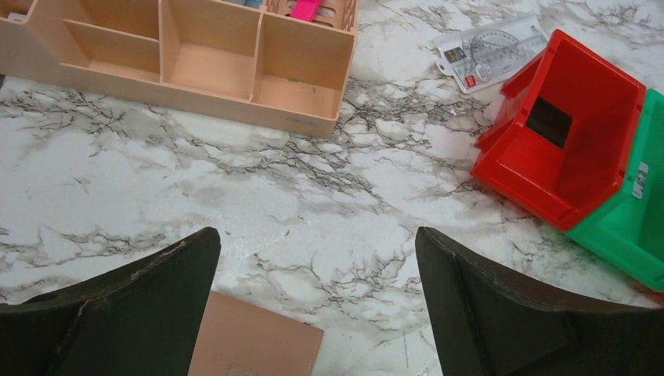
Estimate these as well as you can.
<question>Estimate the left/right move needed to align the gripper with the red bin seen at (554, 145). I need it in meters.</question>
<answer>right: 0.279 meters</answer>
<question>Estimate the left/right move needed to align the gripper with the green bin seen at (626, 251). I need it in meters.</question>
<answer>right: 0.307 meters</answer>
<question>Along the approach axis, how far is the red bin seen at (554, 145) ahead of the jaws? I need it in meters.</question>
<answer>0.226 meters</answer>
